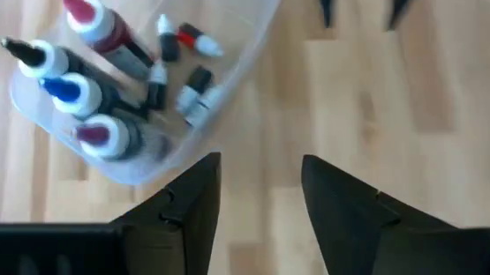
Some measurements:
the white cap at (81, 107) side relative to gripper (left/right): left
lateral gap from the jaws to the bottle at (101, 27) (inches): left by 4.3
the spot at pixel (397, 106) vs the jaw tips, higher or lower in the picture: higher
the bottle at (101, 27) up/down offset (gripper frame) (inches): up by 1.9
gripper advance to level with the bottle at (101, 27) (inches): 4.5
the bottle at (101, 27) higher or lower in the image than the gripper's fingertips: higher
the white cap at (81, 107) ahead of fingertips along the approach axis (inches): 3.2
